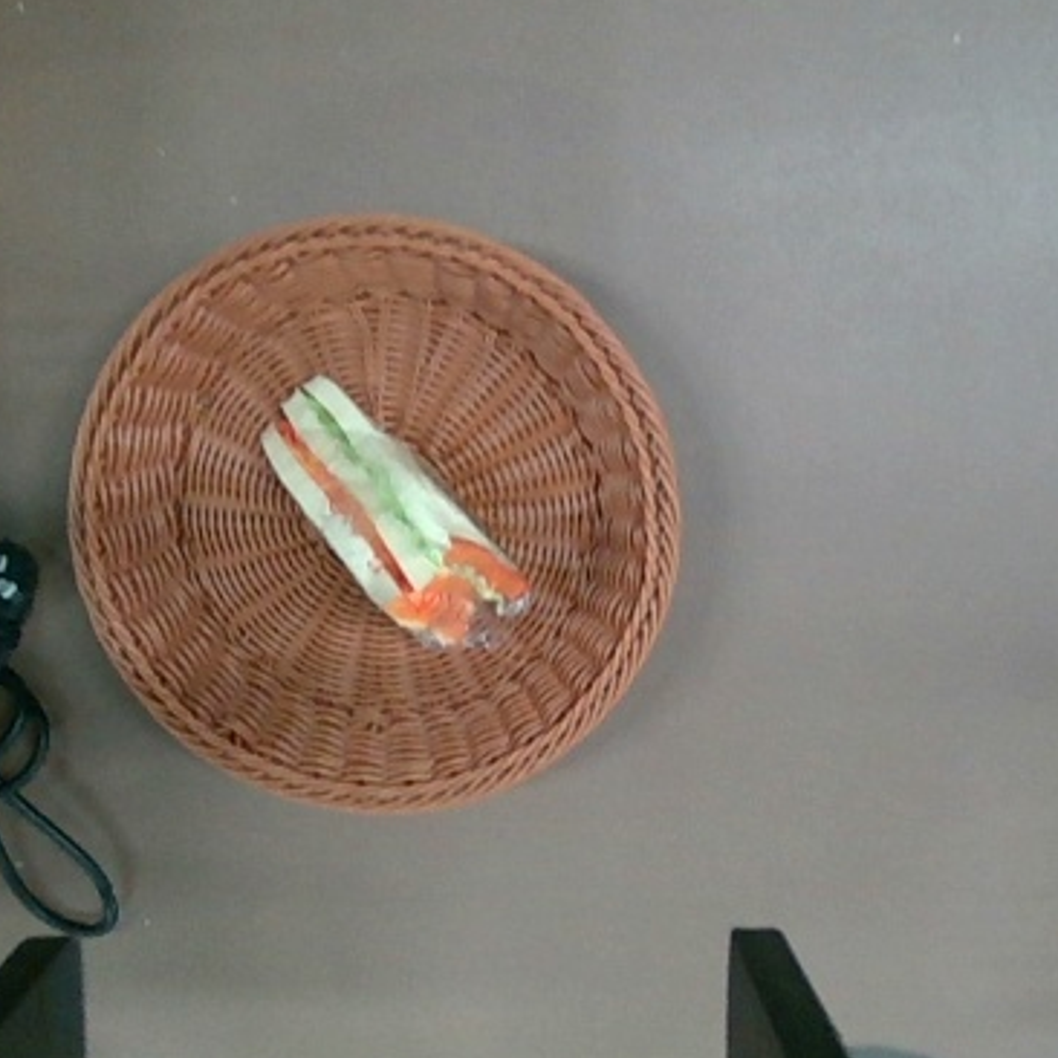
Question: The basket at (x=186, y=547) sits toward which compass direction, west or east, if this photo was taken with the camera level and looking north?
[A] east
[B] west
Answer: [B]

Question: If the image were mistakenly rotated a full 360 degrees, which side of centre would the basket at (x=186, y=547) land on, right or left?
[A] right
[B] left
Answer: [B]

